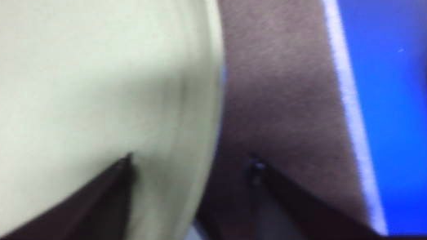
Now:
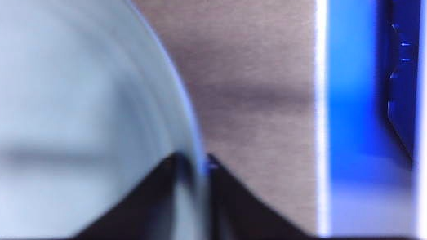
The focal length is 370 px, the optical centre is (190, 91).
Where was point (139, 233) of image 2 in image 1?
on the gripper
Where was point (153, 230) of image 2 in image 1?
on the gripper
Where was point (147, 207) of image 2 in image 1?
on the gripper
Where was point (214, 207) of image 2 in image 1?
on the gripper
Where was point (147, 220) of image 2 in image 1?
on the gripper
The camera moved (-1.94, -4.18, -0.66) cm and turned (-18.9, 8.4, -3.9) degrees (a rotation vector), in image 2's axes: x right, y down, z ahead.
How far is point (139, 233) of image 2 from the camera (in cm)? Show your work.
Match in image 1: it moves with the camera, so can't triangulate
Depth ≈ 8.1 cm
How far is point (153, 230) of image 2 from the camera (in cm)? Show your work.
Match in image 1: it moves with the camera, so can't triangulate
Depth ≈ 9.0 cm
